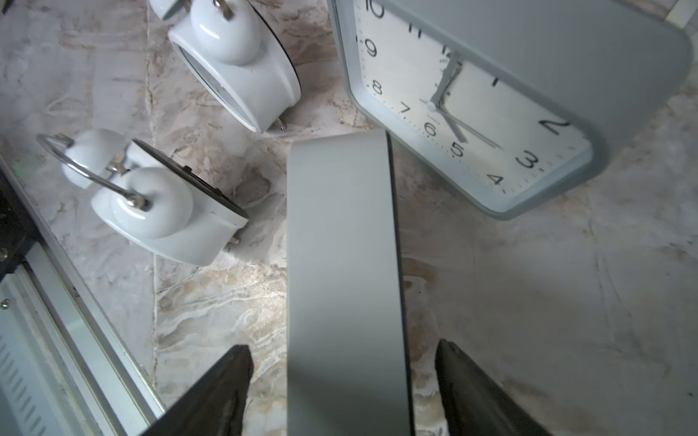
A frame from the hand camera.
Prompt: depth check: the spot at x=619, y=82 vs the spot at x=249, y=81, which is farther
Tell me briefly.
Response: The spot at x=249, y=81 is deeper.

Prompt: Check whether the distance from the camera to the spot at x=542, y=390 is below 30 cm. Return a boolean.
Response: true

Prompt: Seen from the camera, which is farther off, the spot at x=202, y=407 or the spot at x=297, y=181? Tell me briefly.
Response: The spot at x=297, y=181 lies farther out.

Prompt: How much distance lies between the spot at x=297, y=181 and the spot at x=593, y=373, point to point? Tell me briefly.
Response: Estimated: 20.0 cm.

